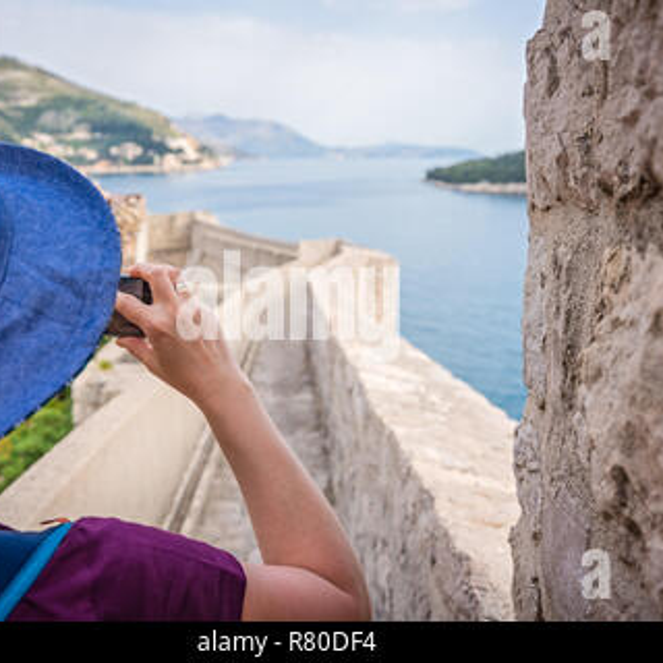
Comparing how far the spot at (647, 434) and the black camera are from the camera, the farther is the black camera.
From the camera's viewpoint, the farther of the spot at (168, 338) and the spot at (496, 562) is the spot at (496, 562).
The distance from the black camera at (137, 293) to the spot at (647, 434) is 48.1 cm.
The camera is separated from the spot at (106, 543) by 65.5 cm.
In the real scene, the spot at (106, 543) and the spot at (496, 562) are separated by 67.9 cm, point to point.
